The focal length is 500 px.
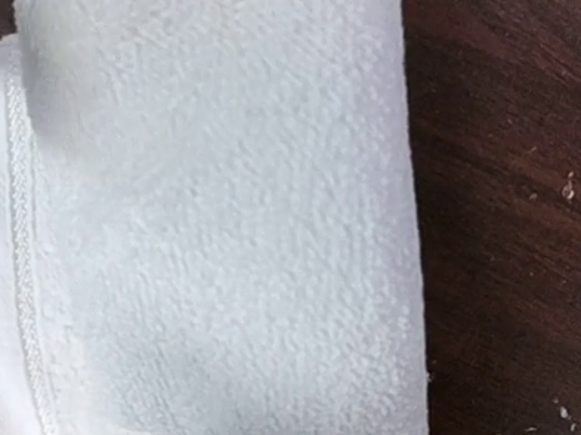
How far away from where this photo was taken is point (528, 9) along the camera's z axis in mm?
98

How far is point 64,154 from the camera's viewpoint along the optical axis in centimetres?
9.2

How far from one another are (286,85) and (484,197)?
0.053 meters

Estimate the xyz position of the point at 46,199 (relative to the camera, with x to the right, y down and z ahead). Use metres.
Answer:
(-0.053, -0.004, 0.101)

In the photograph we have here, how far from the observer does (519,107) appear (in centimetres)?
9.9

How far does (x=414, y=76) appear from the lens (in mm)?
102

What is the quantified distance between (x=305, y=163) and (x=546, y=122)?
2.36 inches

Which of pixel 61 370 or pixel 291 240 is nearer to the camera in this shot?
pixel 291 240

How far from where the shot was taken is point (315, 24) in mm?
69

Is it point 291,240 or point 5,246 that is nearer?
point 291,240

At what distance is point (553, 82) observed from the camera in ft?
0.321

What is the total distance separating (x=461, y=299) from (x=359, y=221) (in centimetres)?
4.3

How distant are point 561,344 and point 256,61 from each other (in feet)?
0.290

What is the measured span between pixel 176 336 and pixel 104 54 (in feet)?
0.172

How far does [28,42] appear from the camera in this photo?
0.291 ft

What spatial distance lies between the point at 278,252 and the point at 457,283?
4.5 centimetres

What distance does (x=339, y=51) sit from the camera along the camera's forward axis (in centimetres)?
6.9

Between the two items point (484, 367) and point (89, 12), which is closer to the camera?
point (89, 12)

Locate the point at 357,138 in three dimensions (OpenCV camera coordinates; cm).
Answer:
(1.0, -1.1, 7.1)

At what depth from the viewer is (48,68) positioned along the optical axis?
0.289ft

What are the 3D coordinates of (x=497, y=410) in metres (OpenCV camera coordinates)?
(0.047, 0.045, 0.102)
